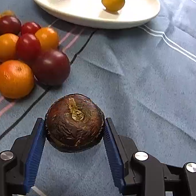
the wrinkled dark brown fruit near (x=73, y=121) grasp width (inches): 1.5
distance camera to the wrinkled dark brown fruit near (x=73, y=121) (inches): 4.3
